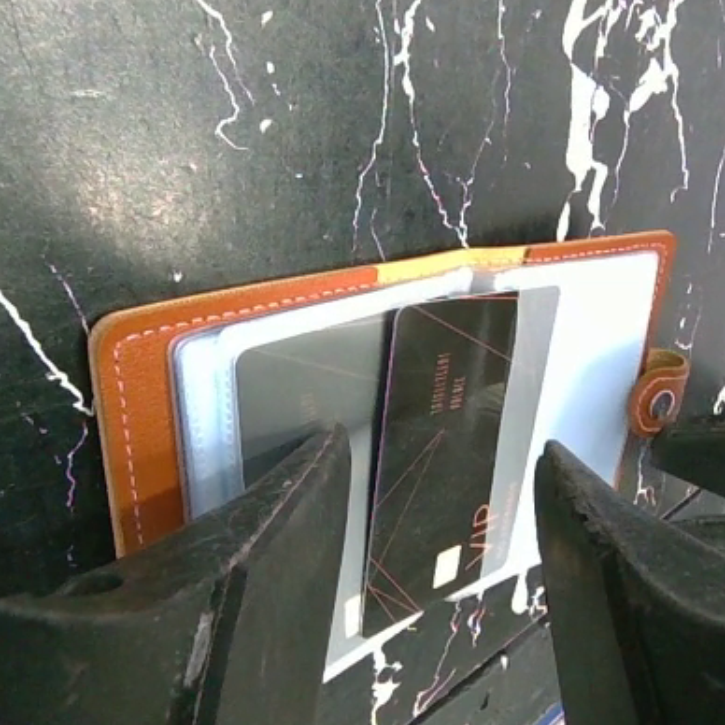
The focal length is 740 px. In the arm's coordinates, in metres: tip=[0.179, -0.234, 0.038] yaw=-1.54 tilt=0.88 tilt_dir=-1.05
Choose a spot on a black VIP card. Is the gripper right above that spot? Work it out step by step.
Black VIP card: at (453, 344)
Spot straight below the gripper: (391, 426)
Gap right in the image ≈ 0.019 m
Gap up in the image ≈ 0.013 m
Image right, in the arm's axes = (cos(yaw), sin(yaw)) = (cos(-1.54), sin(-1.54)) = (0.031, -1.000)
Image up, in the arm's axes = (-sin(yaw), cos(yaw)) = (1.000, 0.031)
Move = gap right * image right + gap up * image up = 0.019 * (0.031, -1.000) + 0.013 * (1.000, 0.031) = (0.014, -0.019) m
Target = tip + move = (0.179, -0.234) + (0.014, -0.019) = (0.193, -0.253) m
Distance to move = sqrt(0.014^2 + (-0.019)^2) = 0.024 m
Lined up (within 0.02 m)? 0.024 >= 0.02, so no
